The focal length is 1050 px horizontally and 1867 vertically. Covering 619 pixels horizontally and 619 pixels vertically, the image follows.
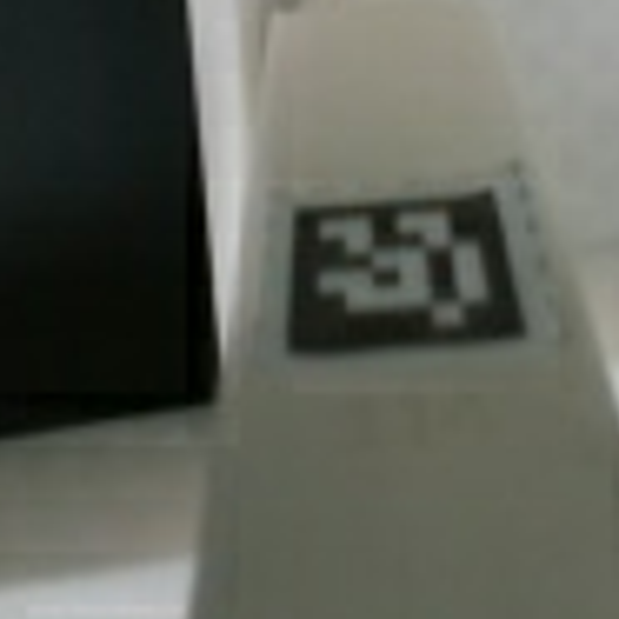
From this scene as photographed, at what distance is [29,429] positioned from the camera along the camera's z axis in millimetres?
192

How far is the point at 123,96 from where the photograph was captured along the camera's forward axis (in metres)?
0.178

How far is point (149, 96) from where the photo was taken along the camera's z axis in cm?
17.8

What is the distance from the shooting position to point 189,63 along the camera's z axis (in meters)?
0.176

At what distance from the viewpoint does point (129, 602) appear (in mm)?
159

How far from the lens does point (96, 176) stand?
181 millimetres

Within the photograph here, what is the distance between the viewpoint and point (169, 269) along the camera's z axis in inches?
7.26

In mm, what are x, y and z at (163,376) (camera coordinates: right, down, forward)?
(-26, 7, 189)

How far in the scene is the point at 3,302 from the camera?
7.36 inches

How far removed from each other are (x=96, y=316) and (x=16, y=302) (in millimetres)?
14

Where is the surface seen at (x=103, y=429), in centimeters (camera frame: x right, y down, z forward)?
(-3.6, 1.2, 18.9)

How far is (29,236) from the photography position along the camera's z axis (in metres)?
0.184

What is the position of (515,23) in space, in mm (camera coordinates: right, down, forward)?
(34, -27, 171)
